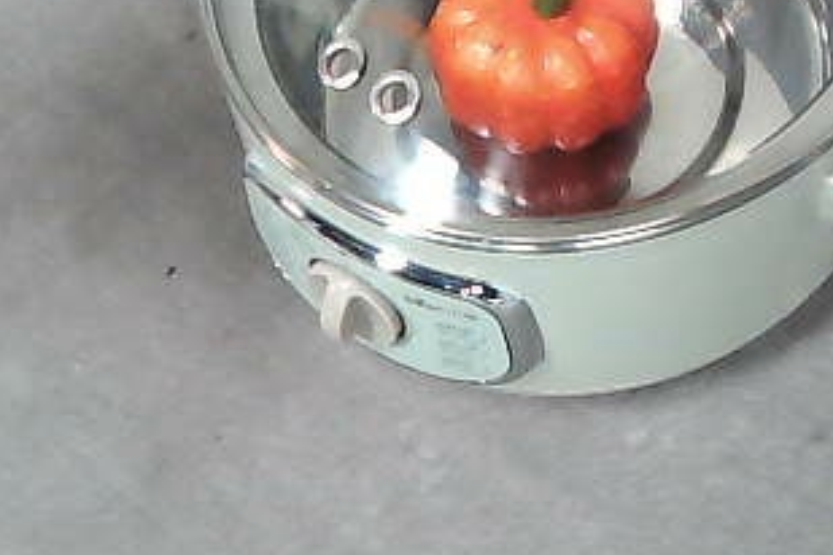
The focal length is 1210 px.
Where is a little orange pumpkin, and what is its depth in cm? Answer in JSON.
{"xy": [545, 25], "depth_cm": 41.1}
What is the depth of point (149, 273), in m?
0.540
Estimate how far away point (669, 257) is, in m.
0.365
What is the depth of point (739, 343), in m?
0.439
